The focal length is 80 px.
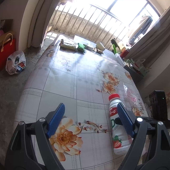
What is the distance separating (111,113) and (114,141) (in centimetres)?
8.5

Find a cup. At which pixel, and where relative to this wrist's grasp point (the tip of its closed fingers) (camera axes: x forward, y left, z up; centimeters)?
(100, 46), offset (59.9, -14.2, 41.6)

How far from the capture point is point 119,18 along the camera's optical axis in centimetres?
145.0

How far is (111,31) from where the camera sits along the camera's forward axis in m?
1.713

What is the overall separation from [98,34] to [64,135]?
226.9 cm

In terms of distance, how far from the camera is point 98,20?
5.004 ft

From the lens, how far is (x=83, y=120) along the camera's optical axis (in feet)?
0.648

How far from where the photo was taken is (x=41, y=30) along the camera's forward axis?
0.793 meters

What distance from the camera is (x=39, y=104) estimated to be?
0.166m

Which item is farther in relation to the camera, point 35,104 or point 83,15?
point 83,15

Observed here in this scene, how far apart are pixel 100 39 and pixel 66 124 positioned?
2.273 m

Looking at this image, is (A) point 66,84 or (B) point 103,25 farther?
(B) point 103,25

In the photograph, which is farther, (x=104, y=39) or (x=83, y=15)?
(x=104, y=39)

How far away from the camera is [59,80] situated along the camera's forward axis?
24.4 cm

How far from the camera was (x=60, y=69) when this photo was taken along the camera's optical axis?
27.5 centimetres

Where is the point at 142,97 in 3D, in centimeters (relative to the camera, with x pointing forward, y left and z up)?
(140.9, -124.0, -29.1)

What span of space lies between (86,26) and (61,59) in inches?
77.06

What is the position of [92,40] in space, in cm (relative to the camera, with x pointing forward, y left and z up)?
(198.6, -18.2, 123.5)
